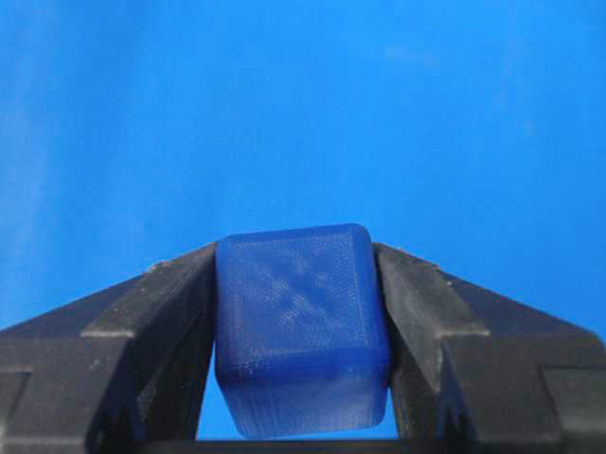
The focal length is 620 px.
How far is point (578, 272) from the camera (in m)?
0.294
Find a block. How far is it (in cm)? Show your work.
Position in the image: (300, 327)
Endpoints: (215, 340), (385, 323)
Apparent size = √((385 - 215)² + (340 - 323)²) = 171 px
Physical size ≈ 3.6 cm
Distance from the camera = focal length · physical size / apparent size = 620 · 3.6 / 171 = 13.1 cm
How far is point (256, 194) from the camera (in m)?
0.286
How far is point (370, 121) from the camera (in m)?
0.304
